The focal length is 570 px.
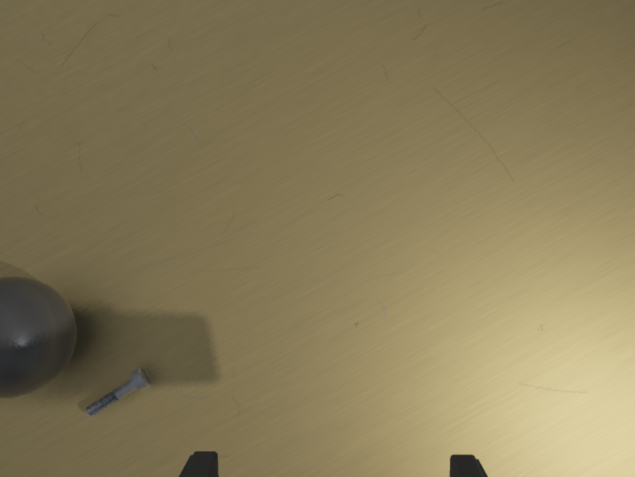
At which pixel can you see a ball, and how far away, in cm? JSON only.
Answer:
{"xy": [32, 335], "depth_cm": 24.8}

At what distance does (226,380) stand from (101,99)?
16.8 centimetres

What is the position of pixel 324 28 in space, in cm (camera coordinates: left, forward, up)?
(-0.4, 31.5, 11.6)

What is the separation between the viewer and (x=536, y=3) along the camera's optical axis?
1.025 ft

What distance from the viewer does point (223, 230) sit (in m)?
0.301

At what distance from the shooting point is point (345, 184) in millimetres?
302

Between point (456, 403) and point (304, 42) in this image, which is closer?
point (456, 403)

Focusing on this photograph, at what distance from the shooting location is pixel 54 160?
309mm

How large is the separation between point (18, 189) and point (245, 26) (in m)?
0.153

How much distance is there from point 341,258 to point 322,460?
10.2 centimetres

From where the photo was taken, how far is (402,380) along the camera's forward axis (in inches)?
11.29

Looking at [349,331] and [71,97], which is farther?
[71,97]

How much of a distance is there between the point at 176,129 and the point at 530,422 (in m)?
0.239

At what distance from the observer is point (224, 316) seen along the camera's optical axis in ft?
0.966

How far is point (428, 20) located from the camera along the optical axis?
0.313 meters

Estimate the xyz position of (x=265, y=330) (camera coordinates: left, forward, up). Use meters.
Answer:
(0.027, 0.293, -0.047)

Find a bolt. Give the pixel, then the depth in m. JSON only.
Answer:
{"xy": [120, 392], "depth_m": 0.282}

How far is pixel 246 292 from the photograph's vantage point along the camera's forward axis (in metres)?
0.296
